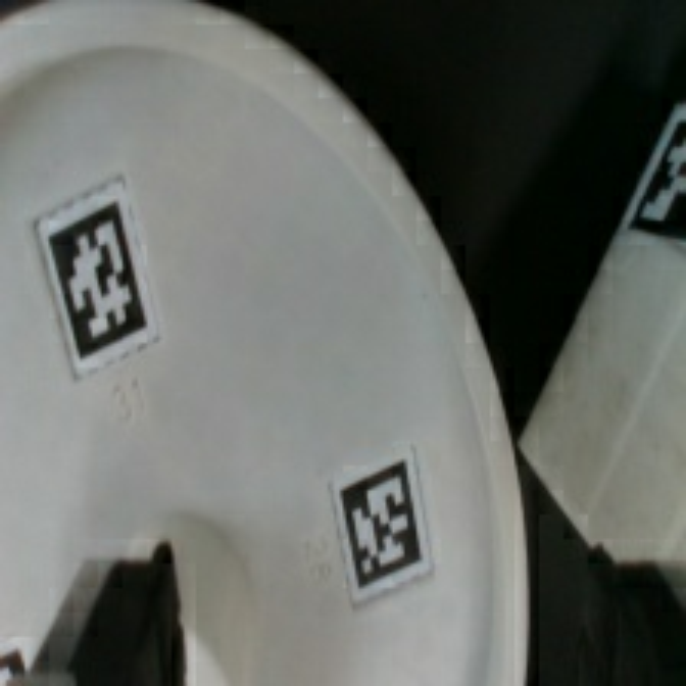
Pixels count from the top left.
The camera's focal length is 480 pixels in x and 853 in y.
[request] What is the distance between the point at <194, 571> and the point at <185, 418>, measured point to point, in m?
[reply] Approx. 0.026 meters
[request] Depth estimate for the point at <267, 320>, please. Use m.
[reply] Approx. 0.135 meters
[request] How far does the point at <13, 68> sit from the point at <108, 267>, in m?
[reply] Approx. 0.035 meters
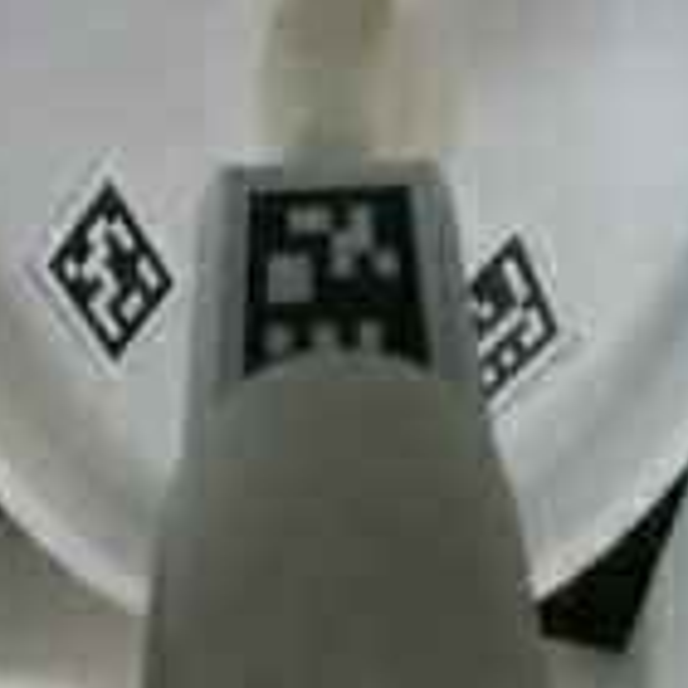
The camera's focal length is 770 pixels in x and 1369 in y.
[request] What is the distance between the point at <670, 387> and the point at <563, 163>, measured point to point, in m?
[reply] Approx. 0.042 meters
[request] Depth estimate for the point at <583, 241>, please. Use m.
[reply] Approx. 0.176 meters
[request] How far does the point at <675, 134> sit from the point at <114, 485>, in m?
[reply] Approx. 0.130 meters
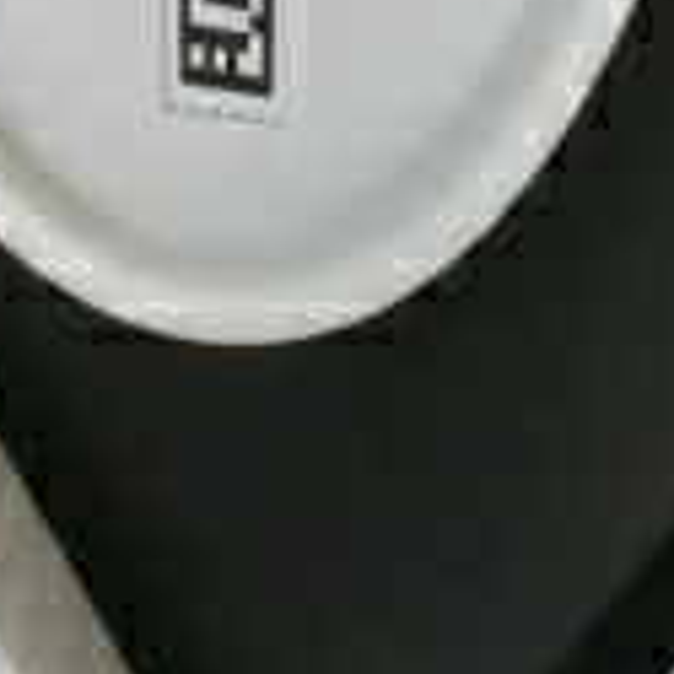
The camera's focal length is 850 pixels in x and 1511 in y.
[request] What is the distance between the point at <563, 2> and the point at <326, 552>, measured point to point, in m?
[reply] Approx. 0.091 meters
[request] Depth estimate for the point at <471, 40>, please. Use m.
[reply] Approx. 0.181 meters
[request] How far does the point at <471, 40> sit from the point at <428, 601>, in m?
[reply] Approx. 0.078 meters
